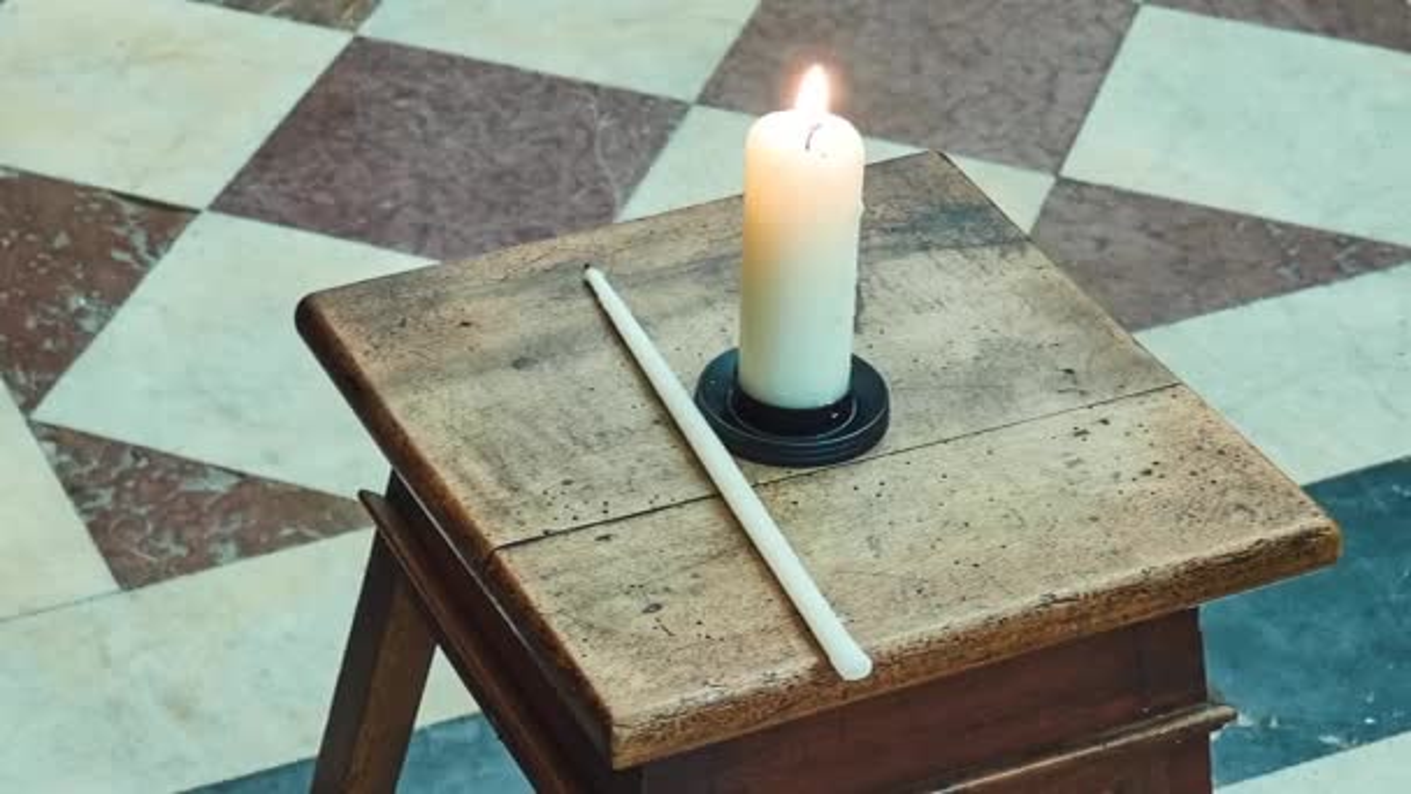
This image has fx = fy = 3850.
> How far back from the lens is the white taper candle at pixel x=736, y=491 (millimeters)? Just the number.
1893
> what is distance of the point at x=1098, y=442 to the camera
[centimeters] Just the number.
194.3
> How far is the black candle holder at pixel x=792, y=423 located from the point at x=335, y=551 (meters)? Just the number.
0.838
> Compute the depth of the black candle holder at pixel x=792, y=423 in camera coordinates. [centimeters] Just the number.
192.6
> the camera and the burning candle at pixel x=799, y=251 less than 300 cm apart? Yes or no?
yes
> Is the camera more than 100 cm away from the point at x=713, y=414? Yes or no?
yes
